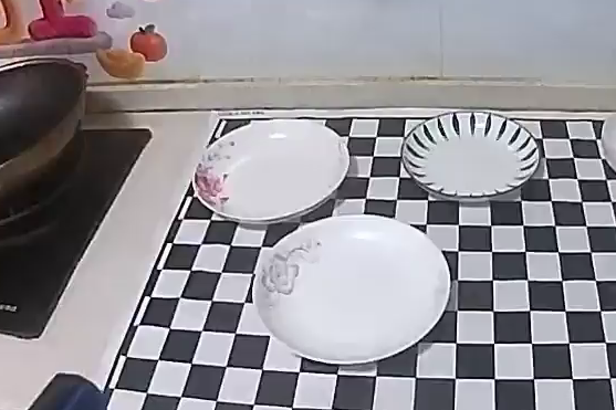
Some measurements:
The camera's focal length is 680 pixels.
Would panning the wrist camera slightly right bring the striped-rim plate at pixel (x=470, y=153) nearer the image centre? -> Yes.
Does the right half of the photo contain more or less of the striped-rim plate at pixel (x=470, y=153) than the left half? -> More.
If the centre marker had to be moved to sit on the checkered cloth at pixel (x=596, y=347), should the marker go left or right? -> Right.
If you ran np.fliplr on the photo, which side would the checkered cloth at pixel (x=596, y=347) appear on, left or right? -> Left.
